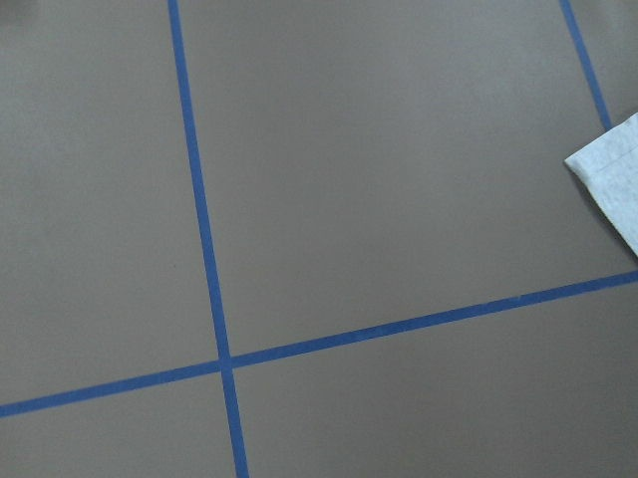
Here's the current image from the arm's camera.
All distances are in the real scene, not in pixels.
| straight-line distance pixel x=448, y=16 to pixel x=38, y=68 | 41 centimetres |
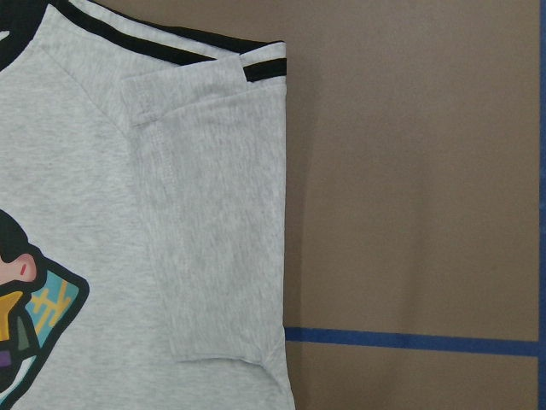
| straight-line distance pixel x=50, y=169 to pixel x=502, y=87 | 34 centimetres |
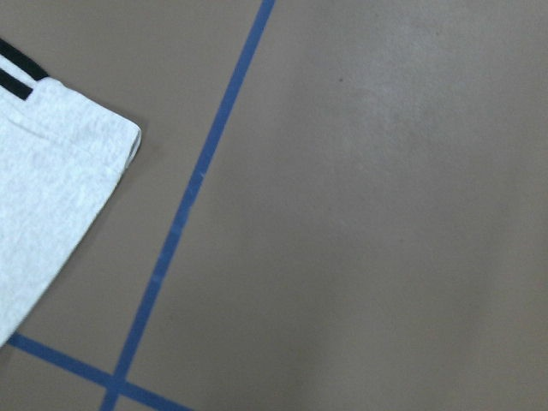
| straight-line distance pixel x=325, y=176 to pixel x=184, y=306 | 14 centimetres |
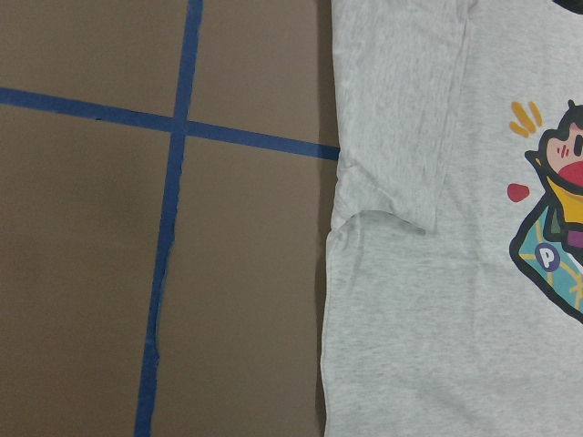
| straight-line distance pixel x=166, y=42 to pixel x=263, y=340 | 20 centimetres |
